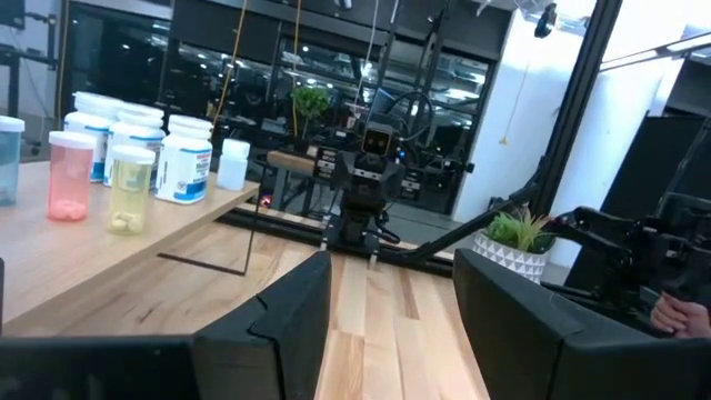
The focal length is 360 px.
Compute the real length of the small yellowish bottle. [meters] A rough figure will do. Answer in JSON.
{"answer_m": 0.06}
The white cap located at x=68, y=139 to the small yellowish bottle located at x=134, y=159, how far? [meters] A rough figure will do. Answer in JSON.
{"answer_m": 0.04}
